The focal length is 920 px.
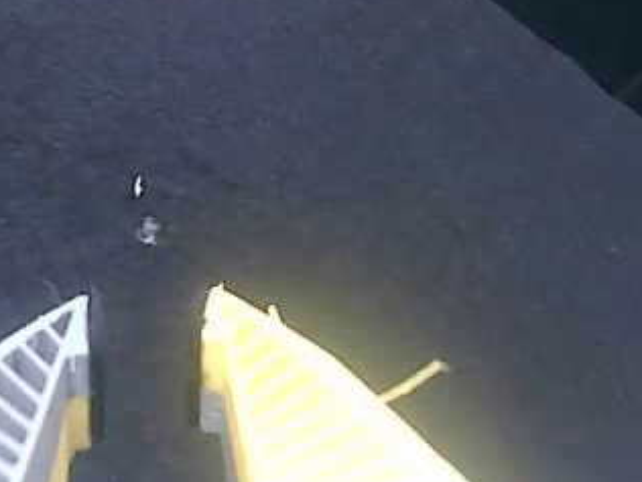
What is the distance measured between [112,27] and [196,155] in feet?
0.197

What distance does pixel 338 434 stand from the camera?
108 millimetres

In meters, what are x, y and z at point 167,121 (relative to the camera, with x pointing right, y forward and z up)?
(-0.050, 0.298, 0.039)

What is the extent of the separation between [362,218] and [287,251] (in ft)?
0.124

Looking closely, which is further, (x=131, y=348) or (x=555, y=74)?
(x=555, y=74)

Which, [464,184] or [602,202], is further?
[602,202]

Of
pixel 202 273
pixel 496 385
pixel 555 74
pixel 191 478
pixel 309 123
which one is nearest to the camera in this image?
pixel 191 478

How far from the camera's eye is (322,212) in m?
0.307

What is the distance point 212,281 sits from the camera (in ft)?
0.874

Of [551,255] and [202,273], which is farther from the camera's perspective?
[551,255]

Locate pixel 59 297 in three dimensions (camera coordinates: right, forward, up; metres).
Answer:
(-0.068, 0.238, -0.015)

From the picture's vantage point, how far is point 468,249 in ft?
1.091

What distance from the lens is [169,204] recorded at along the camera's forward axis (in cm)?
27.7

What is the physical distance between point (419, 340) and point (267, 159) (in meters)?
0.077

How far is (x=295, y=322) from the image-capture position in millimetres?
273

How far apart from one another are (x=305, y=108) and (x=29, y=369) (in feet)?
0.766

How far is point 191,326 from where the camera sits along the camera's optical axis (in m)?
0.254

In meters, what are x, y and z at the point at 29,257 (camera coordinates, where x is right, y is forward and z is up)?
(-0.078, 0.241, -0.005)

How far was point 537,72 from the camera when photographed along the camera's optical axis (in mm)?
436

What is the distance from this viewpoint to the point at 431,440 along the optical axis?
0.272m

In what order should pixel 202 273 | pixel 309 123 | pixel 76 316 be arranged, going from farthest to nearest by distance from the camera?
pixel 309 123, pixel 202 273, pixel 76 316

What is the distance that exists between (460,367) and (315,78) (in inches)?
4.84

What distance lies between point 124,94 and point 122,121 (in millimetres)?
13
